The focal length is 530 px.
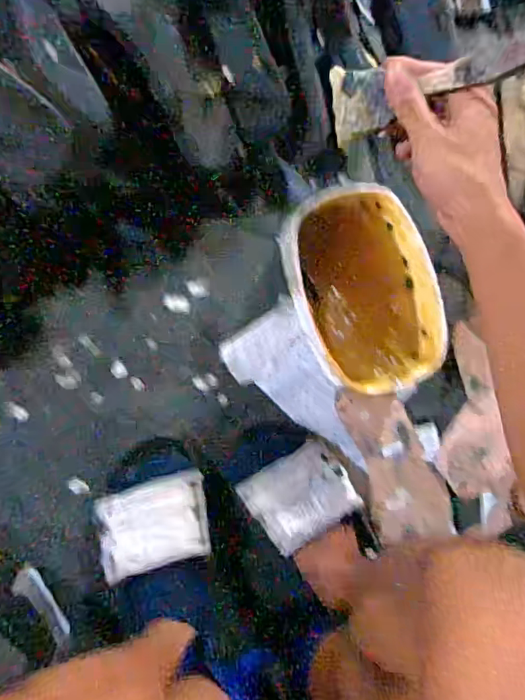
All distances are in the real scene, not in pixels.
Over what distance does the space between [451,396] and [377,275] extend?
16.2 cm

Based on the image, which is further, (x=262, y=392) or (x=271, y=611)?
(x=262, y=392)

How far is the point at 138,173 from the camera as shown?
529mm

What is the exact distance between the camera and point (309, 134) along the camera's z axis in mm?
531

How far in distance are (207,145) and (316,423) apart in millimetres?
311

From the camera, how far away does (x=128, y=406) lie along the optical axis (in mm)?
572

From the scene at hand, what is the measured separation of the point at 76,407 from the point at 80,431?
0.086 feet

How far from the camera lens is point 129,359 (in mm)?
571

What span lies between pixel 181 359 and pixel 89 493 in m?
0.17

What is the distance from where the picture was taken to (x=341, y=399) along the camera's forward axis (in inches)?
23.36

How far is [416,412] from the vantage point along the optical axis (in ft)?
1.94

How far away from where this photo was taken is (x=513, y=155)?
62.9 centimetres

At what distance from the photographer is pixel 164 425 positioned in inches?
22.57

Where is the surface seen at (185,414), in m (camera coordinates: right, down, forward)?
(-0.083, 0.069, 0.575)

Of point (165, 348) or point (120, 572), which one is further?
point (165, 348)

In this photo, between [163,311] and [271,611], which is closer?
[271,611]

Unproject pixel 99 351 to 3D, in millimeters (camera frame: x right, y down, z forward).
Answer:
(-173, 2, 565)

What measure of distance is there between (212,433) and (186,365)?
3.09 inches

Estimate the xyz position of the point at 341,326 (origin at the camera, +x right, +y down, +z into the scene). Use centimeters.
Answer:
(8.3, -2.4, 55.6)

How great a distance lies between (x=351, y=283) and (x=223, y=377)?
169 mm

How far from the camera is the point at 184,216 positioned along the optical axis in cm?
55.1
